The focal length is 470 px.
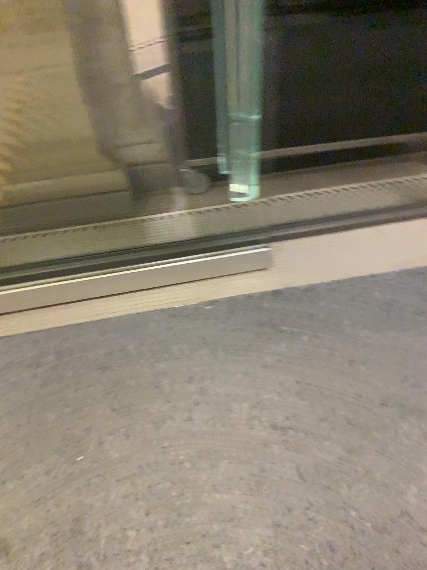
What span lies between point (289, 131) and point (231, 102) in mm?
292

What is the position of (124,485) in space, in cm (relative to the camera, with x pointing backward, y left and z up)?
(-131, 24, -57)

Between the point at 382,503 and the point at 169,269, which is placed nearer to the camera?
the point at 382,503

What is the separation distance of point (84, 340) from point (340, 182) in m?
1.41

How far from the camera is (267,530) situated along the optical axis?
1209 mm

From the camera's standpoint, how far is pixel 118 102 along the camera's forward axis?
1914 mm

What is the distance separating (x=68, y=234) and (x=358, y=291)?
1271 mm

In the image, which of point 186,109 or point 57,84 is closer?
point 57,84

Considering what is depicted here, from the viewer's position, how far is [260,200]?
2.23m

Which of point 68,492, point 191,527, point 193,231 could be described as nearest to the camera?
point 191,527

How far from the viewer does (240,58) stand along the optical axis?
184 cm

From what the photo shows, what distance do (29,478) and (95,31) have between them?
152cm

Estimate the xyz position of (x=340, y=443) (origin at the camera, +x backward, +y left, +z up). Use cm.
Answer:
(-136, -37, -47)

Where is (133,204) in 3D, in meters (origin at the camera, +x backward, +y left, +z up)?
(-2.17, 0.36, 0.34)

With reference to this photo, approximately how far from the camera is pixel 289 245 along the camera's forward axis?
193cm

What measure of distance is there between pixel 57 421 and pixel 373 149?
176 centimetres

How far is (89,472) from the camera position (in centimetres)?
134

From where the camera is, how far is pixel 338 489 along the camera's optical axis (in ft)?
4.15

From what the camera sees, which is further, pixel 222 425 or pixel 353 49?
pixel 353 49

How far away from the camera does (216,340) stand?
5.37 feet

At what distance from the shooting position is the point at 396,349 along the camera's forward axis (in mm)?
1571

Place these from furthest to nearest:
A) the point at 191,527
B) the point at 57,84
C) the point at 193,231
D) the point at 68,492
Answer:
the point at 193,231
the point at 57,84
the point at 68,492
the point at 191,527

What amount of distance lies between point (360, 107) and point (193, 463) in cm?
158
